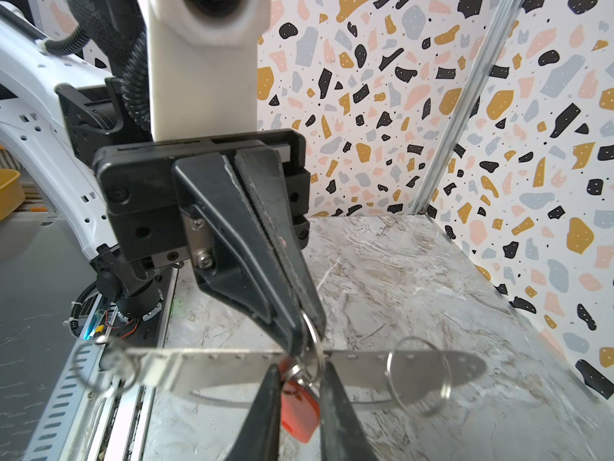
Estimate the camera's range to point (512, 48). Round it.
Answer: Estimated at 60 cm.
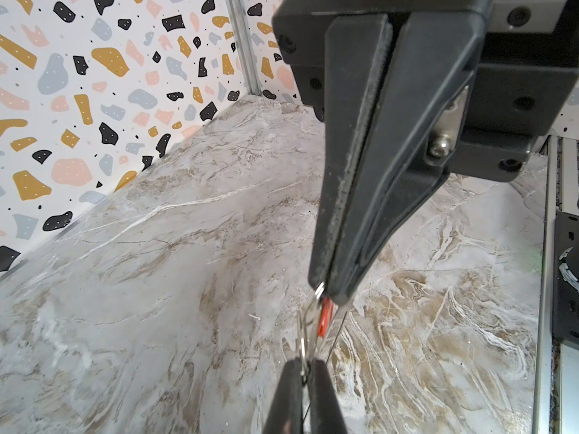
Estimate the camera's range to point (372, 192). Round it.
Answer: Estimated at 8 cm.
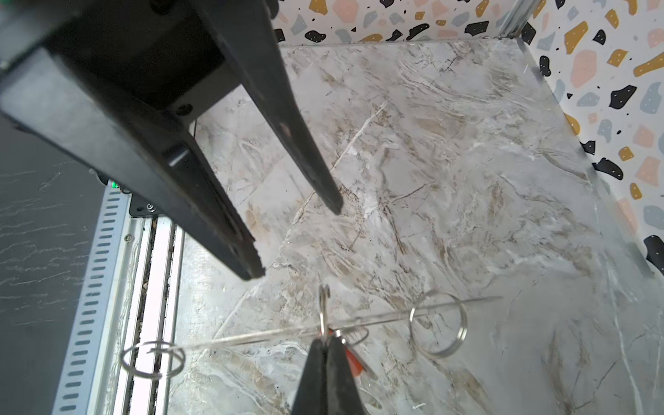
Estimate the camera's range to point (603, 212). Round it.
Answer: Estimated at 50 cm.
